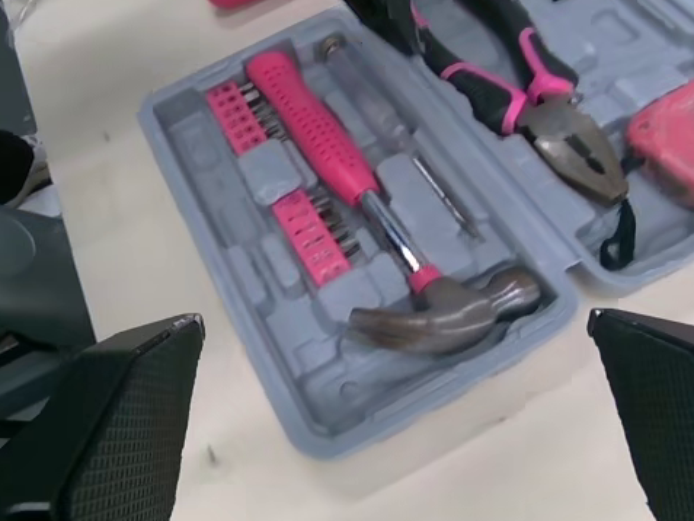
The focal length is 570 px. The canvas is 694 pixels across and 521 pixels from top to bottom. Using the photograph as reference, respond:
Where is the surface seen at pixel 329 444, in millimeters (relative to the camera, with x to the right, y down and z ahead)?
(-6, 66, 202)

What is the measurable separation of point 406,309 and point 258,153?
0.098 m

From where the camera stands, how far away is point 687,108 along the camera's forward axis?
0.232 meters

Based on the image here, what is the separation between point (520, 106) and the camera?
245 millimetres

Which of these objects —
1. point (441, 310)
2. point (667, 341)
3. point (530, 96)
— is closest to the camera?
point (667, 341)

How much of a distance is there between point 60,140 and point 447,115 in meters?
0.207

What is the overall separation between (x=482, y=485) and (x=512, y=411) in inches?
1.21

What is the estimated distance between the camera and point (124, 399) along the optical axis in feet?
0.218

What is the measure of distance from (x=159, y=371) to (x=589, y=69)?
0.251m

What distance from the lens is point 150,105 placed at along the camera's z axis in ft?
0.899

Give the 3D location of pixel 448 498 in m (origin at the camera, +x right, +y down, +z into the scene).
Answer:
(0.039, 0.091, 0.213)

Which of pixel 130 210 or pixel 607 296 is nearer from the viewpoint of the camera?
pixel 607 296

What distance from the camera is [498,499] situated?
211 mm

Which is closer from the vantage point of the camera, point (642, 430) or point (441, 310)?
point (642, 430)

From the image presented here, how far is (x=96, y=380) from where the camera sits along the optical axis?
0.225 feet

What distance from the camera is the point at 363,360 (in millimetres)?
225

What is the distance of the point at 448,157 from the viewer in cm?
24.1
